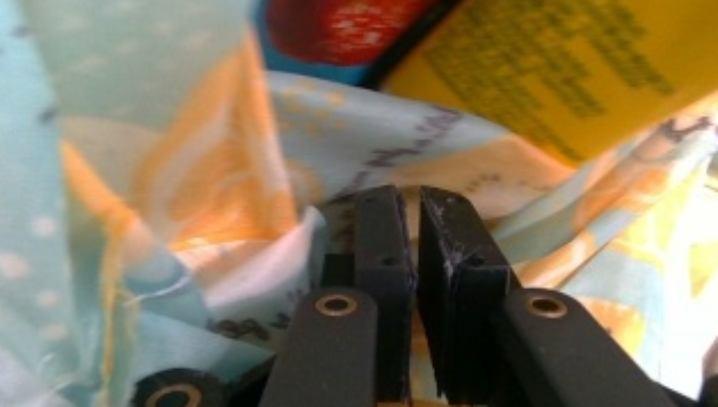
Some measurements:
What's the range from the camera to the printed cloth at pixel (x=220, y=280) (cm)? 8.6 cm
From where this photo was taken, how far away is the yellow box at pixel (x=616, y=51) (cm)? 8.0 cm
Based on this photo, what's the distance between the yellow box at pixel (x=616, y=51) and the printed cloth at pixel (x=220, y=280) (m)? 0.076 m
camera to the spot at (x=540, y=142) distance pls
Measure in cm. 9.7 cm
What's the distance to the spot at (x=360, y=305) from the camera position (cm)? 7.2 cm
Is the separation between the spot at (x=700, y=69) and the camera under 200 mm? Yes
